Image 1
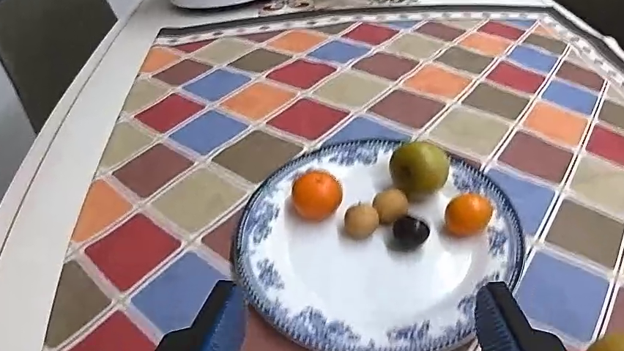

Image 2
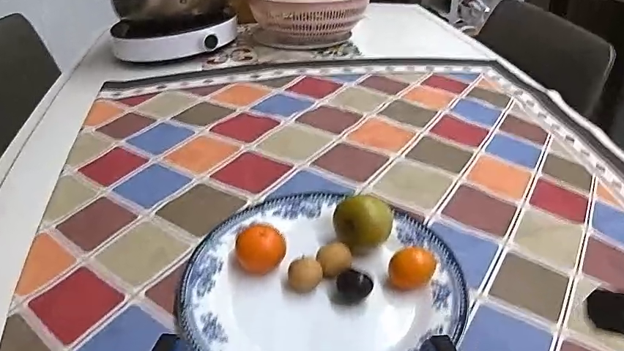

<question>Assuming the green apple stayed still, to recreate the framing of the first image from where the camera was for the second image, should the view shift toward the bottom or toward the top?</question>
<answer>toward the bottom</answer>
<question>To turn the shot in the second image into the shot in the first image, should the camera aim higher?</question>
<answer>no</answer>
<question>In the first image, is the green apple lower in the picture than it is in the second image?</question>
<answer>no</answer>
